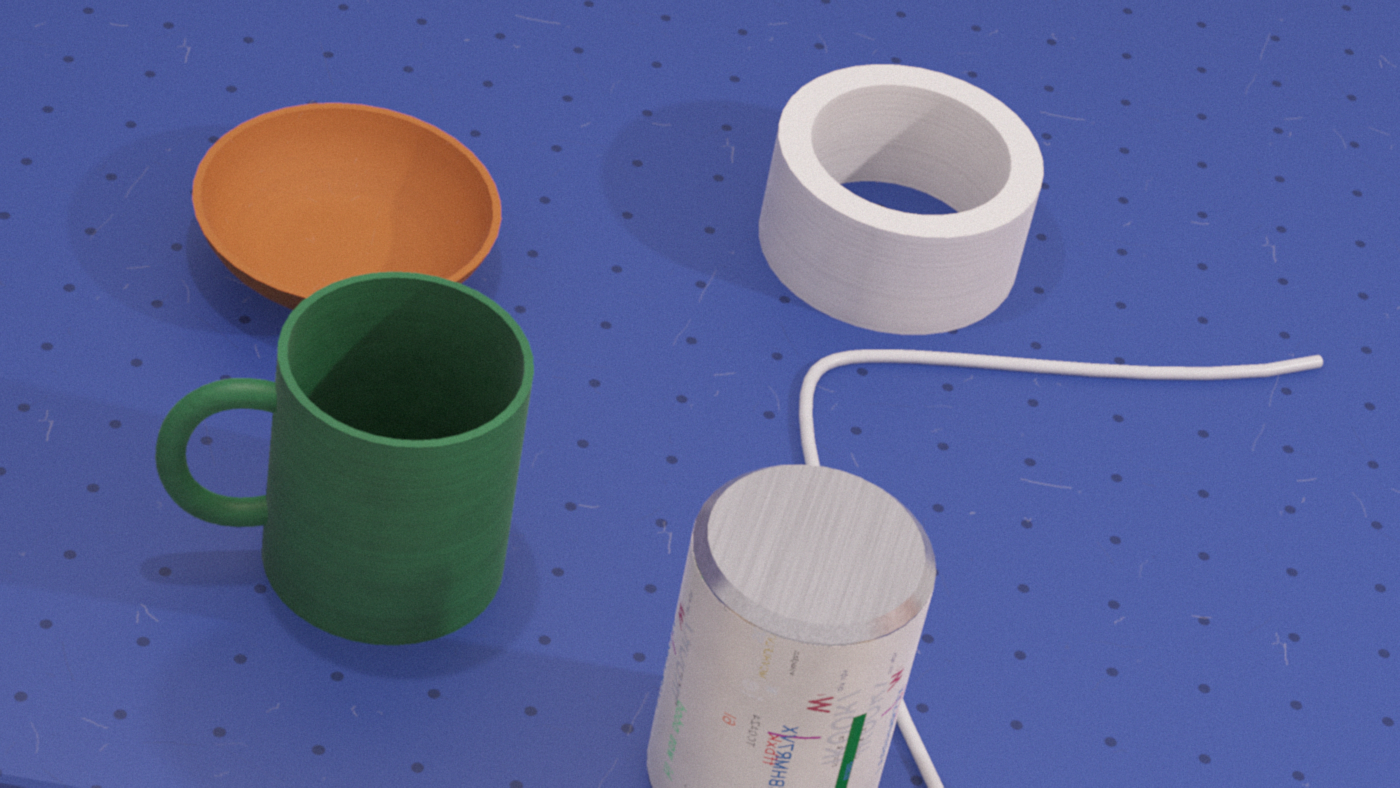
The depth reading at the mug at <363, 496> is 105.2 cm.
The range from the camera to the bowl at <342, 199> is 125.0 cm.
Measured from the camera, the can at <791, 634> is 98.1 cm away.
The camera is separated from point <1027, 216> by 124.1 cm.
